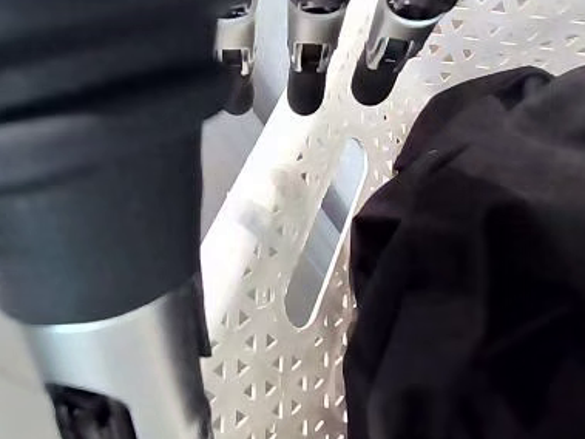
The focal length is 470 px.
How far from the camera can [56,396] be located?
0.066 metres

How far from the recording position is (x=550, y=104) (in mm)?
214

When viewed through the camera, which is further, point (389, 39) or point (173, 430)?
point (389, 39)

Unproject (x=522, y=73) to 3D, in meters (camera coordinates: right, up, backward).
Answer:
(0.108, 0.069, -0.237)

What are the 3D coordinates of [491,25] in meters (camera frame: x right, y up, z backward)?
(0.106, 0.104, -0.267)

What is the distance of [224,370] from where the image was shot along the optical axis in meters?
0.184

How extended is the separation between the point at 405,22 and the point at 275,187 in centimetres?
10.6

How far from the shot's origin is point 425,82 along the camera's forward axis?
298 mm

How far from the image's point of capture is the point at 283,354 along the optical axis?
206 millimetres

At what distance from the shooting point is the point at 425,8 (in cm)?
12.0

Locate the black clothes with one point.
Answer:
[531,303]

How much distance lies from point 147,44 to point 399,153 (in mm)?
227

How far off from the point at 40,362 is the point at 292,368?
157mm

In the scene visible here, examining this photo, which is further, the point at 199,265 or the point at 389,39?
the point at 389,39

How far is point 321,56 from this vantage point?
0.535ft

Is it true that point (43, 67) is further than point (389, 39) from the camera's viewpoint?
No

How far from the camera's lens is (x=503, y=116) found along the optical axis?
0.223m

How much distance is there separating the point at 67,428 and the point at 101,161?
0.046 meters
